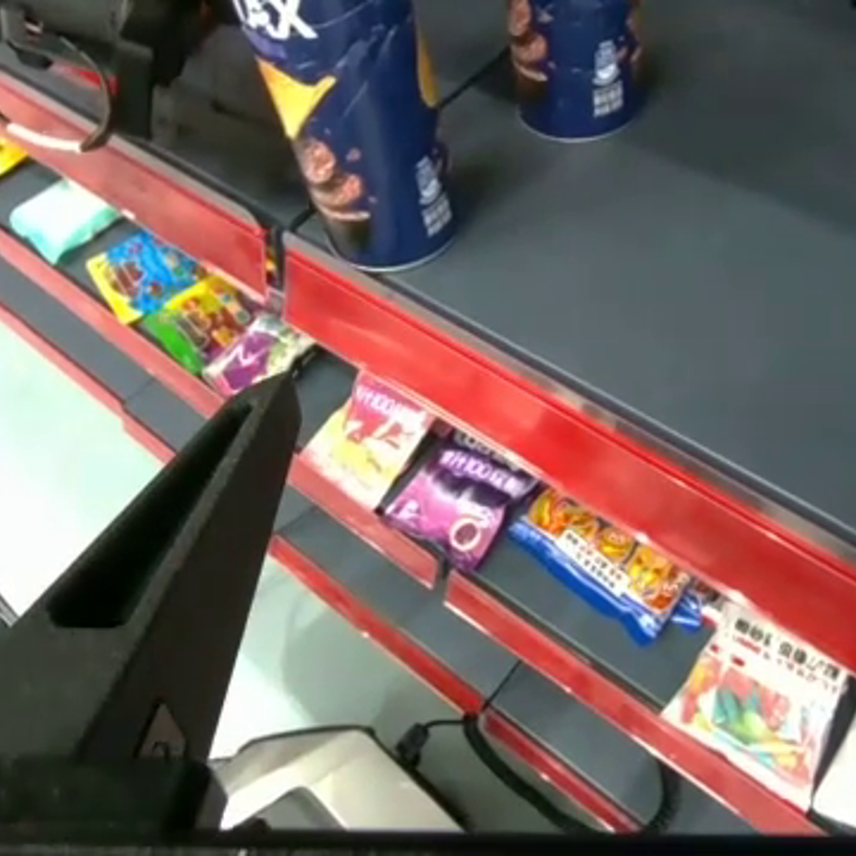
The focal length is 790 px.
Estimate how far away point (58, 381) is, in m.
1.49
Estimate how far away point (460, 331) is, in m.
0.34
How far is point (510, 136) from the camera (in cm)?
41.4
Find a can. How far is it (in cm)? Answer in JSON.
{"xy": [338, 48], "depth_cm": 26.6}
